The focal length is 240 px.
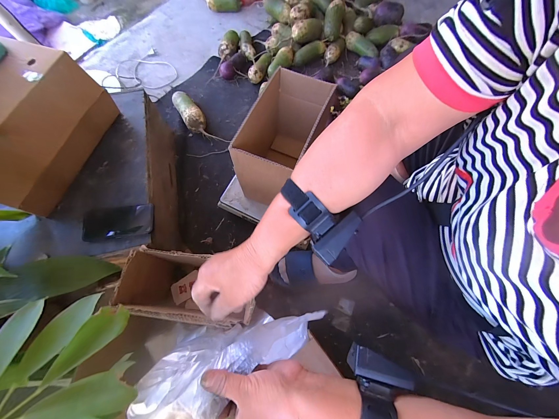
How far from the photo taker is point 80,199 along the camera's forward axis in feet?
1.96

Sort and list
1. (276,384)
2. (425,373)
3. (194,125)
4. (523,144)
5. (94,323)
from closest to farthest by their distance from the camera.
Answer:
(94,323), (523,144), (276,384), (425,373), (194,125)

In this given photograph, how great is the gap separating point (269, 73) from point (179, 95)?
0.36 m

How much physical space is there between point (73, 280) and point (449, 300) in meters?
0.69

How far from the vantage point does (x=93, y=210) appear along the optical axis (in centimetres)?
58.6

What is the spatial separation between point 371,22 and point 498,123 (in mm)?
1031

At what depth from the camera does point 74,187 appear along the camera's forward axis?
61.2cm

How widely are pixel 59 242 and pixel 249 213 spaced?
0.46 meters

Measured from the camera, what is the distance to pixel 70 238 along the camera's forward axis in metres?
0.57

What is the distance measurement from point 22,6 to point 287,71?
48.36 inches

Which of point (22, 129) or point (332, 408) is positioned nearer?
point (332, 408)

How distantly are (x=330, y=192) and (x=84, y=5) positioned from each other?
1609mm

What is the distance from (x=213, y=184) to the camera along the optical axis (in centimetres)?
84.9

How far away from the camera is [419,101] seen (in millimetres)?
234

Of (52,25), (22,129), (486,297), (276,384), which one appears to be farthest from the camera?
(52,25)

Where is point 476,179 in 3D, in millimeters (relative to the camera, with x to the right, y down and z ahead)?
(221, -34, 266)

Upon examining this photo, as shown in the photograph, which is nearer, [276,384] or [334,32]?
[276,384]

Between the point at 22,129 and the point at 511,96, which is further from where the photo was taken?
the point at 22,129

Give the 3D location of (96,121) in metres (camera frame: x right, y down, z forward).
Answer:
(-0.482, -0.233, 0.624)

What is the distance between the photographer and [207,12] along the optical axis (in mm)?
1058

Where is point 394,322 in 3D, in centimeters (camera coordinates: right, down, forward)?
(32.7, 32.3, 67.5)

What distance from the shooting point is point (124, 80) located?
3.174 ft

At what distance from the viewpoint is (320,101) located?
1.957ft
